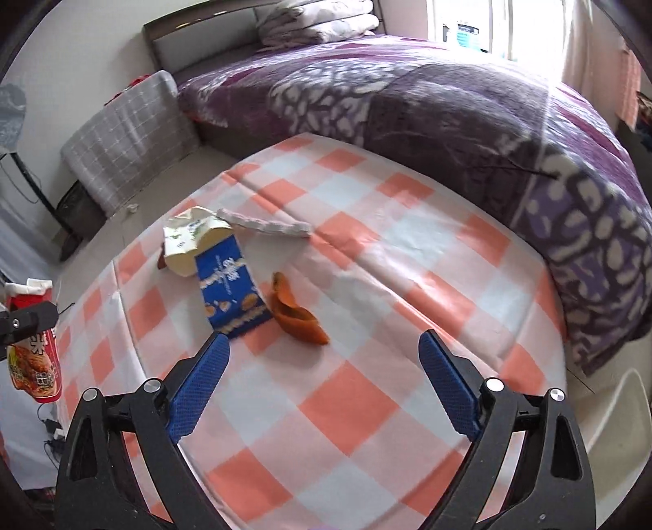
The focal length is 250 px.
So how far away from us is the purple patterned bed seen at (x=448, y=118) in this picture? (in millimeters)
262 millimeters
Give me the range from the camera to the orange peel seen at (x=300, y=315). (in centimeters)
20.0 centimeters
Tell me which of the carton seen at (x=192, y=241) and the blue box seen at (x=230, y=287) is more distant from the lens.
the carton
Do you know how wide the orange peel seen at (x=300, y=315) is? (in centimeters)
2.4 centimeters
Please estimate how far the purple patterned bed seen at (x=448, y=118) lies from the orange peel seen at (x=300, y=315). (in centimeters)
30.4 centimeters
